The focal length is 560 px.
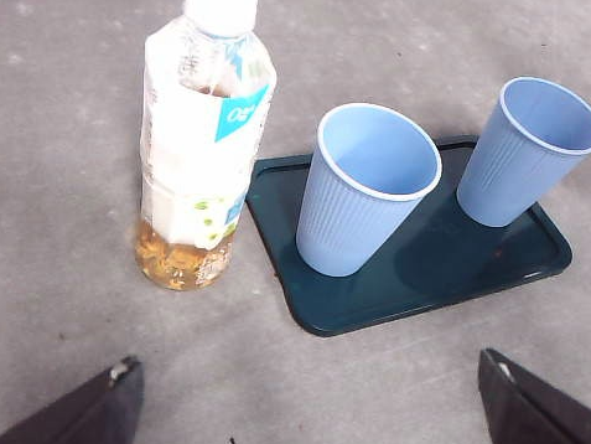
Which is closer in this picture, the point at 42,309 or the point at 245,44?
the point at 245,44

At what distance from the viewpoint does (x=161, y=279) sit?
14.67 inches

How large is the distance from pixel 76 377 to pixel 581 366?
1.182 ft

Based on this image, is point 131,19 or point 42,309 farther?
point 131,19

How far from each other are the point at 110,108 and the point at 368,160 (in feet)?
0.718

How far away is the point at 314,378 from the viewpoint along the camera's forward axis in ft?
1.207

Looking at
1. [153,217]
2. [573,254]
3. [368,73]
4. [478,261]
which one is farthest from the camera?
[368,73]

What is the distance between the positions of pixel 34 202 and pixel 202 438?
0.200 metres

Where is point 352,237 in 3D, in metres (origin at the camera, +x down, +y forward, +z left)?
(0.010, 0.368, -0.037)

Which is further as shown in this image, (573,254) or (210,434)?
(573,254)

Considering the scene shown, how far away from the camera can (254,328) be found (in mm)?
380

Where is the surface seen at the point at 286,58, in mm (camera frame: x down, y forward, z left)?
(-163, 566, 8)

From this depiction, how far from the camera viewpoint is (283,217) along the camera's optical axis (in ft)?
1.433

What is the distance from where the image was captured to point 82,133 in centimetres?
44.5

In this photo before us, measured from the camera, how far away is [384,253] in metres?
0.439

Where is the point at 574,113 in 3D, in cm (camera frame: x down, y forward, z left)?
(-8.6, 44.4, -22.1)

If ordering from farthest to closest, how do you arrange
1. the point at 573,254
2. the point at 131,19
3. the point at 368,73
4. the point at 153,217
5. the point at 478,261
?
the point at 368,73 → the point at 131,19 → the point at 573,254 → the point at 478,261 → the point at 153,217

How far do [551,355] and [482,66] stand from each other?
0.360 m

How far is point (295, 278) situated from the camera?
405 mm

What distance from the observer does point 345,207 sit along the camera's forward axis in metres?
0.345

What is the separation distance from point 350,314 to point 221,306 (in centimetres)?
9.1

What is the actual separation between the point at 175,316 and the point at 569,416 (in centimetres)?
31.1

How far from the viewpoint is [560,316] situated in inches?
17.74
